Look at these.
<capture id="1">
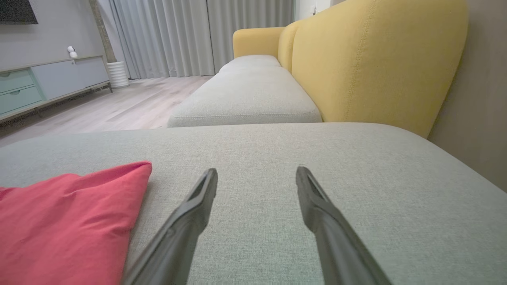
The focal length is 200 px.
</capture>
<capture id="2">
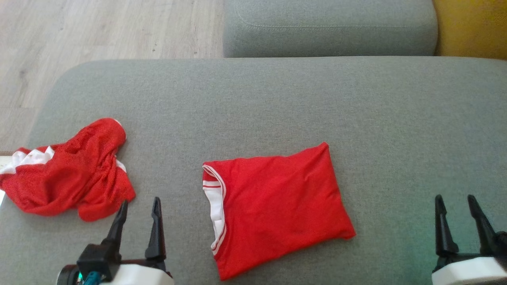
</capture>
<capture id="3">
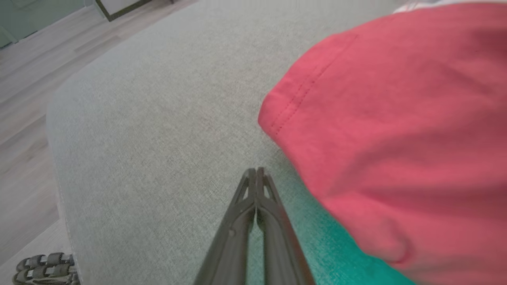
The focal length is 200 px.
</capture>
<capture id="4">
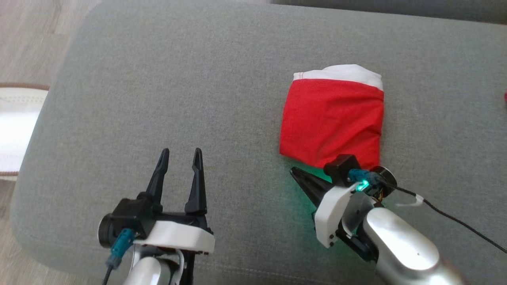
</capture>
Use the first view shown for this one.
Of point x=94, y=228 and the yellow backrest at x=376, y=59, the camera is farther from the yellow backrest at x=376, y=59.
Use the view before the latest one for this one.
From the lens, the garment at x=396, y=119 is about 8.4 centimetres away.
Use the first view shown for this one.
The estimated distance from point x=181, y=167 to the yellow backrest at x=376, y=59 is 55.2 centimetres.
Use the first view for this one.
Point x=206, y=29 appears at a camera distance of 332.3 centimetres.
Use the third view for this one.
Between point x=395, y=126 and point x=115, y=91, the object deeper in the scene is point x=115, y=91.
